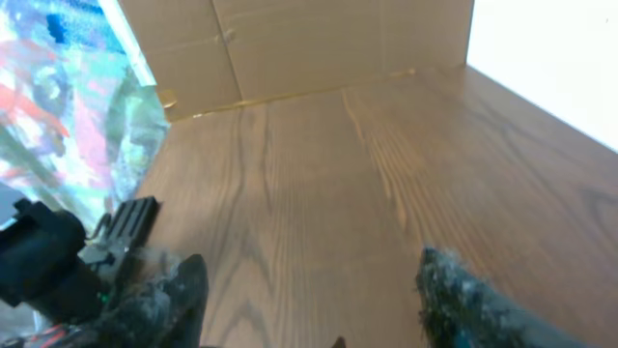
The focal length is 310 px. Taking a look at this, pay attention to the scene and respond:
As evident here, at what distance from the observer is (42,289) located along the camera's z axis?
31.9cm

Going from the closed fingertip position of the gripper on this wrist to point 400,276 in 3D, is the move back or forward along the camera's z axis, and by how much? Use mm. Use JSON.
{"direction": "forward", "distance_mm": 273}

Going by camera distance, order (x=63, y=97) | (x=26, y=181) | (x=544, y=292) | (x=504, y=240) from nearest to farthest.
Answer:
1. (x=544, y=292)
2. (x=504, y=240)
3. (x=63, y=97)
4. (x=26, y=181)

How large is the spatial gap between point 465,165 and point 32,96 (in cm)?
103.9

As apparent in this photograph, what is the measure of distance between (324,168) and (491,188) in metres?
0.261

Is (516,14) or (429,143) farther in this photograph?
(516,14)

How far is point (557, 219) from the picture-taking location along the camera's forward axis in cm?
39.1

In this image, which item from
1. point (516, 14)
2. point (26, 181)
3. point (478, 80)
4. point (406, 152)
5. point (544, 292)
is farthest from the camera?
point (26, 181)

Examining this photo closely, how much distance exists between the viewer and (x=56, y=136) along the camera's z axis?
0.883 metres

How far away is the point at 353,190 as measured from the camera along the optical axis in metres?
0.501

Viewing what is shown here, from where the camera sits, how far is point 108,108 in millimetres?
846

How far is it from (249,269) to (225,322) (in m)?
0.073

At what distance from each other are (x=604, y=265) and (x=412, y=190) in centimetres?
22.6

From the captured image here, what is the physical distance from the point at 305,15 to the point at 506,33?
439 mm

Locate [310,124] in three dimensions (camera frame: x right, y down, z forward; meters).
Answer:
(0.010, -0.109, 0.706)

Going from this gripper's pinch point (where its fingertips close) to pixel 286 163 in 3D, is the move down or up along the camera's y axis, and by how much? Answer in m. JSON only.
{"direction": "up", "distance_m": 0.051}

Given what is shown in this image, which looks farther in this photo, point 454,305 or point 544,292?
point 544,292

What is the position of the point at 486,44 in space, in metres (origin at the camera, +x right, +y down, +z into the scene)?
(0.426, -0.302, 0.735)

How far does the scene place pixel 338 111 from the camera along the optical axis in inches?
28.77

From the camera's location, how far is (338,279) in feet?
1.246

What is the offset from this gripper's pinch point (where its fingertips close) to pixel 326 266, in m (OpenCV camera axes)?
(0.027, 0.084, 0.303)

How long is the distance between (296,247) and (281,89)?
516 millimetres

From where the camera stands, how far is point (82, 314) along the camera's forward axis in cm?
35.6

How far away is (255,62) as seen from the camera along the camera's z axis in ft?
2.575

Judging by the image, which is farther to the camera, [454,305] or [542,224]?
[542,224]

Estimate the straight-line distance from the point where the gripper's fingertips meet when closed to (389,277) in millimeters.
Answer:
305

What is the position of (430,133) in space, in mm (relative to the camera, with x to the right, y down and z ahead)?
(235, -73, 592)
